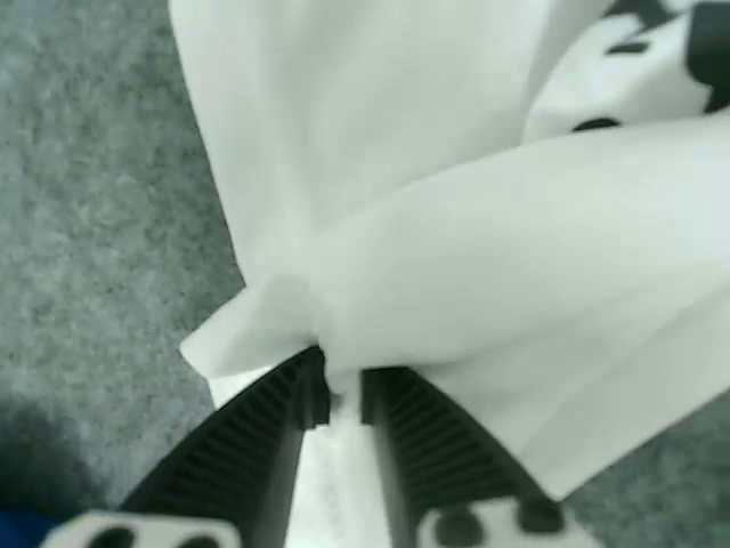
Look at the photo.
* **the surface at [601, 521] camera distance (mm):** 132
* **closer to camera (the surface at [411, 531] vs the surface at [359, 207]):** surface at [411, 531]
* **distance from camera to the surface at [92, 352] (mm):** 137
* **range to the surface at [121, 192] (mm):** 124
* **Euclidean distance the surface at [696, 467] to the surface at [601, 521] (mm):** 27
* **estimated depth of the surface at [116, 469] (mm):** 147
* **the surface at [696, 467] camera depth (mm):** 126
